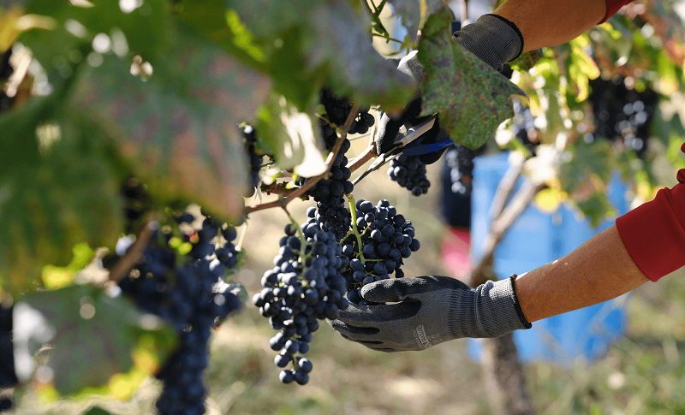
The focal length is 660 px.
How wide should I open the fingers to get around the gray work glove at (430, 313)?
8.3 centimeters.

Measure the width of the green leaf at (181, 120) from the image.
11.8 centimeters.

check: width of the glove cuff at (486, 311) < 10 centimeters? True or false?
True.

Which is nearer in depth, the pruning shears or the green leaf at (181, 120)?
The green leaf.

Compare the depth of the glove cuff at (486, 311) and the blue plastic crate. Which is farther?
The blue plastic crate.

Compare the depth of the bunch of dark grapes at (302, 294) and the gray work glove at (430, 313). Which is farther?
The gray work glove.

